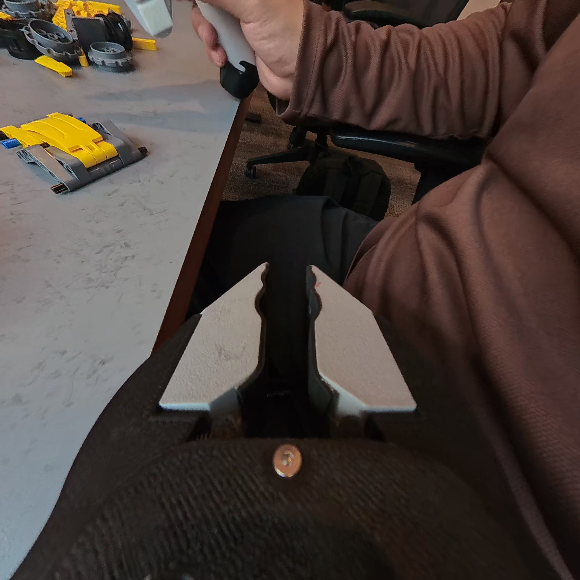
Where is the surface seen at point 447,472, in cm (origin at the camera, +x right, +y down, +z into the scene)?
(3.3, 3.8, 5.1)

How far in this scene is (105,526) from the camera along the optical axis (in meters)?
0.041

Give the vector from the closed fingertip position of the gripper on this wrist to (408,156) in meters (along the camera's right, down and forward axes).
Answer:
(0.134, -0.135, 0.122)

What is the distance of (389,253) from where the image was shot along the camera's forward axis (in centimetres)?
16.3

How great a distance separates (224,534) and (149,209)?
17.5 centimetres

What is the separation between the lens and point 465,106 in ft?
0.808

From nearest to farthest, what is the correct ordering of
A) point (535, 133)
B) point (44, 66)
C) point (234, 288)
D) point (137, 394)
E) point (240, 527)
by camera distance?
point (240, 527)
point (137, 394)
point (234, 288)
point (535, 133)
point (44, 66)

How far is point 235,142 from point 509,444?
0.311 meters

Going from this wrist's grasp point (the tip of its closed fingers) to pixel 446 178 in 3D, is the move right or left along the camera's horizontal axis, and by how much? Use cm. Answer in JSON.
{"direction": "right", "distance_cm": 19.1}

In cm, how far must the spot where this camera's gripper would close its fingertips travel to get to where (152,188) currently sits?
11.6

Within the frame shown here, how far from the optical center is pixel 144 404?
6.4 centimetres

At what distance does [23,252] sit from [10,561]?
13.2cm

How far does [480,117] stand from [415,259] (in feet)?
0.742

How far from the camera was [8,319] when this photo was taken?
113mm

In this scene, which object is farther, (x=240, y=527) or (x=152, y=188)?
(x=152, y=188)

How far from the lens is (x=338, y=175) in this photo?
69.3 centimetres

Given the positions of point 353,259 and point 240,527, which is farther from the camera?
point 353,259

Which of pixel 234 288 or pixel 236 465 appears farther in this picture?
pixel 234 288

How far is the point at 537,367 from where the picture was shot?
0.320 feet

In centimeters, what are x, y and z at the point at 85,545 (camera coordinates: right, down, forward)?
(-3.3, 4.1, 4.0)

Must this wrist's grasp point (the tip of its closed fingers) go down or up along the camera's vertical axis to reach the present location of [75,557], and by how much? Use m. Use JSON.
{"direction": "down", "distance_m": 0.057}

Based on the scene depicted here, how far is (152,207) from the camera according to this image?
0.538ft

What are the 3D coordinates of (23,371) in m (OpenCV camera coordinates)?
(-0.113, 0.035, 0.103)

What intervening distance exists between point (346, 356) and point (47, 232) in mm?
179

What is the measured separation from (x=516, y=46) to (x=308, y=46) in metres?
0.186

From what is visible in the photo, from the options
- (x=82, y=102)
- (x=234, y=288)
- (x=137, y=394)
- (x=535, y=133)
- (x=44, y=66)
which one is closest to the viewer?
(x=137, y=394)

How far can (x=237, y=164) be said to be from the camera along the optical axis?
1.322m
